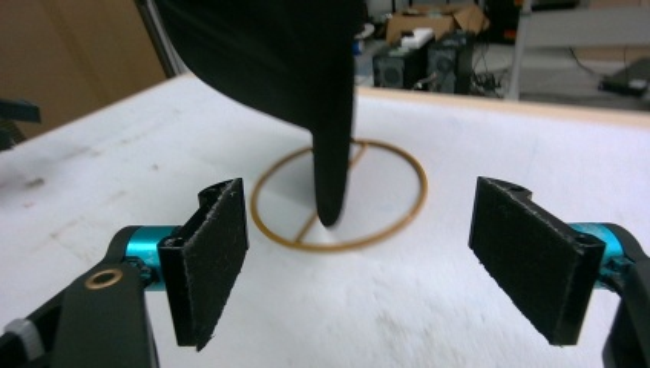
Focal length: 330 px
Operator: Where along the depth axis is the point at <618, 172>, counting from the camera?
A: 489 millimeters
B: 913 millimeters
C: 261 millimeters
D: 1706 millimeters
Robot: C: 261 millimeters
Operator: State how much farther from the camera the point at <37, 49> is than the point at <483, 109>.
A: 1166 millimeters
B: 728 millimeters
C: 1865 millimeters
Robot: A: 1166 millimeters
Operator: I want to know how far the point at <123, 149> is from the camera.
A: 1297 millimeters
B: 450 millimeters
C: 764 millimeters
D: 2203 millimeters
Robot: B: 450 millimeters
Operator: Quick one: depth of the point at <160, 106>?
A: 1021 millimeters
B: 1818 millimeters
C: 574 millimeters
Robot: C: 574 millimeters
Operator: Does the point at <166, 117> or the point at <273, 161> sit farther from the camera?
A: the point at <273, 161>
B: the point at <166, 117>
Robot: B: the point at <166, 117>
